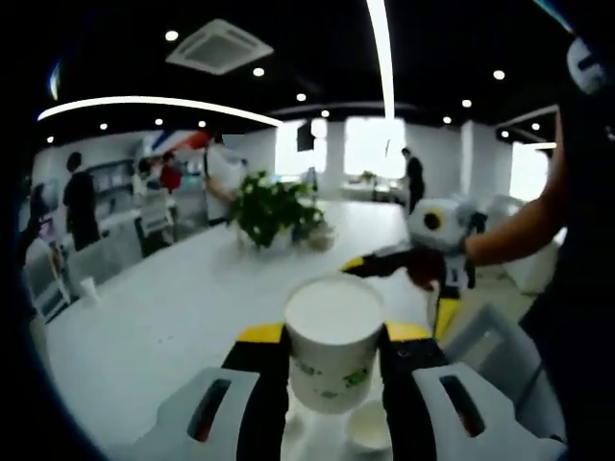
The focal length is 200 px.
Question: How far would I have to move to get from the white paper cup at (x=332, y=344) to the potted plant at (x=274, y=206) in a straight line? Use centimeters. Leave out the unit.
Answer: 66.6

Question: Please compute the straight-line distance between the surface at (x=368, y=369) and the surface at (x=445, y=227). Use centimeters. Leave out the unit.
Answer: 20.5

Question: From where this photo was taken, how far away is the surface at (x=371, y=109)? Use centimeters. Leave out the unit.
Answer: 443.8

